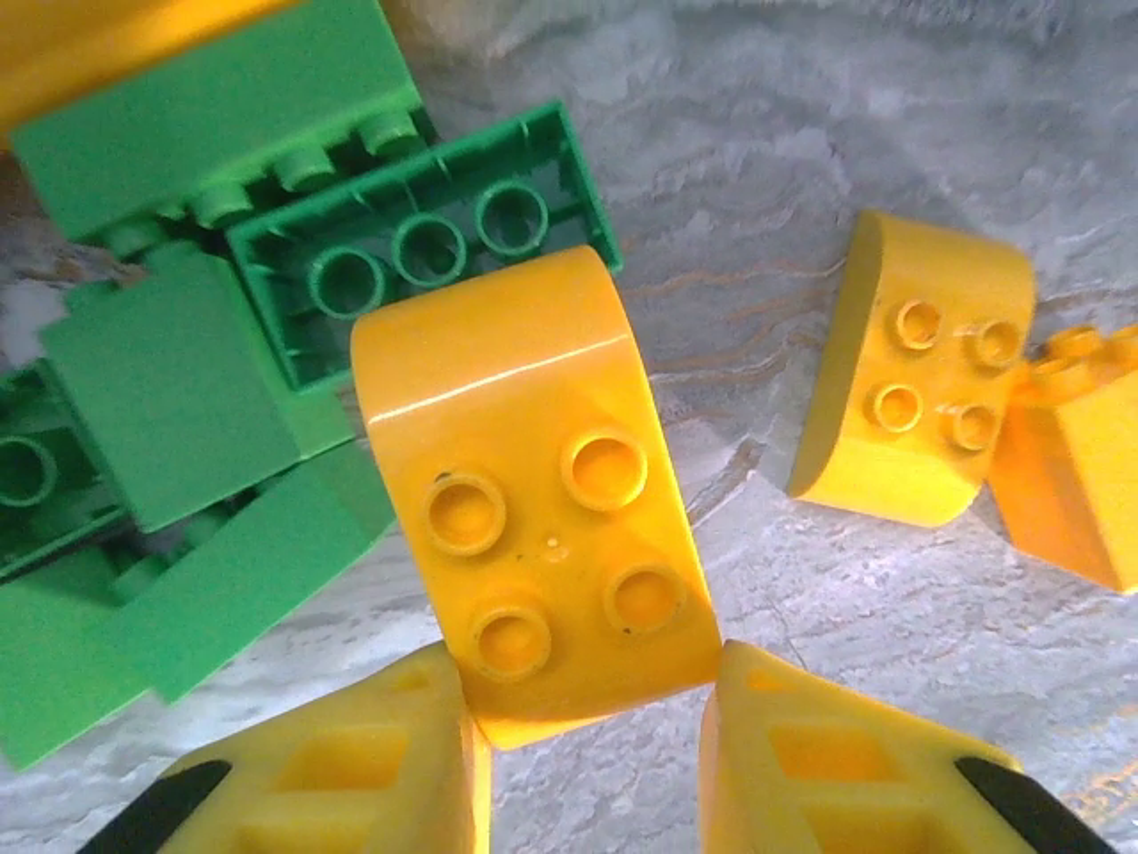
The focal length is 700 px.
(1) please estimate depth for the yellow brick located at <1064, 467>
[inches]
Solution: around 5.0 in
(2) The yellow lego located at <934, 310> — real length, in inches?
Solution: around 2.3 in
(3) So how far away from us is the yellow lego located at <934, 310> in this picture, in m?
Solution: around 0.129 m
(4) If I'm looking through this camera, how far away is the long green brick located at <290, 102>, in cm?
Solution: around 11.3 cm
